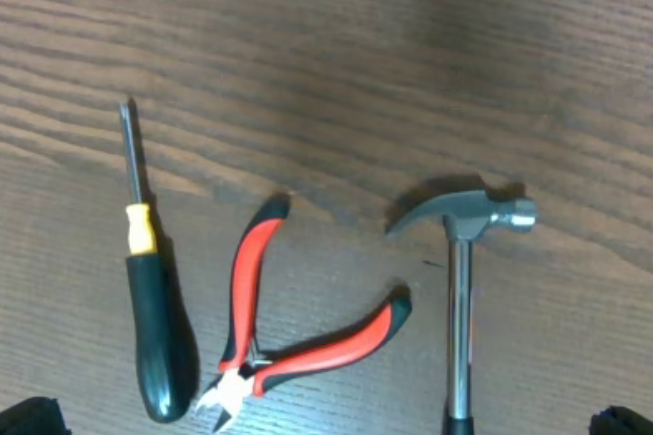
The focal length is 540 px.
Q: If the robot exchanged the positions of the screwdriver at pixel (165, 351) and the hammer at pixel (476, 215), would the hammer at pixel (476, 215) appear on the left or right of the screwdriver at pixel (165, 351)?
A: left
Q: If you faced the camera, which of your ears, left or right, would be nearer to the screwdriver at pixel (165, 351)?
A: right
